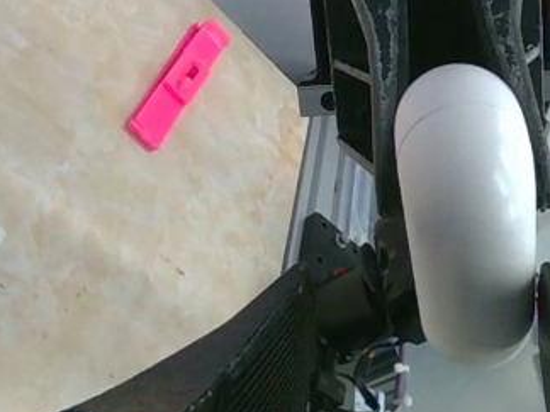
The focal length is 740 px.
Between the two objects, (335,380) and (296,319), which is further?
(335,380)

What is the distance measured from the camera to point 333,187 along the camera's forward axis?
69.9cm

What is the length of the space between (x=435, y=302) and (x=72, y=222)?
1.143 feet

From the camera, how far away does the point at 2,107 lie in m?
0.459

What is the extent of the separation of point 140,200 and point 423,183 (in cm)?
38.9

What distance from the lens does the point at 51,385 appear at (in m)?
0.404

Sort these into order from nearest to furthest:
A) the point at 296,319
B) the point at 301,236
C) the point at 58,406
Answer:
the point at 296,319, the point at 58,406, the point at 301,236

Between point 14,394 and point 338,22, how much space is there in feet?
0.887

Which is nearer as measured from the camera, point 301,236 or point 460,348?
point 460,348

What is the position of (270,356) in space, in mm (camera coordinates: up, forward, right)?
(-20, 102, 0)

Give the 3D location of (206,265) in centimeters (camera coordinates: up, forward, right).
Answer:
(-4.1, 52.6, -4.4)

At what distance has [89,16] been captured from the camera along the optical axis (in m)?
0.549

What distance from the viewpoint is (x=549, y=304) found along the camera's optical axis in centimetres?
12.5

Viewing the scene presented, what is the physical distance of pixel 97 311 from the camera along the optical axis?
17.51 inches

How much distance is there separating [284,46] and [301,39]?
0.019 metres

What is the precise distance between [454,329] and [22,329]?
0.311m

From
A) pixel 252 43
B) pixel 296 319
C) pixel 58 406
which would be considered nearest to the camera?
pixel 296 319

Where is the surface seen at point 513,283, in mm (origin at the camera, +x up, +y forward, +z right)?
(-15, 135, 46)

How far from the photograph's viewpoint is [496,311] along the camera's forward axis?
13.7cm

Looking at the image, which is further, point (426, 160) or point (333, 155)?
point (333, 155)

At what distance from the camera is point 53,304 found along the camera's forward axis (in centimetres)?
42.6

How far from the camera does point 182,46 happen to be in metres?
0.615

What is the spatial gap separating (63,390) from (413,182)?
12.47 inches
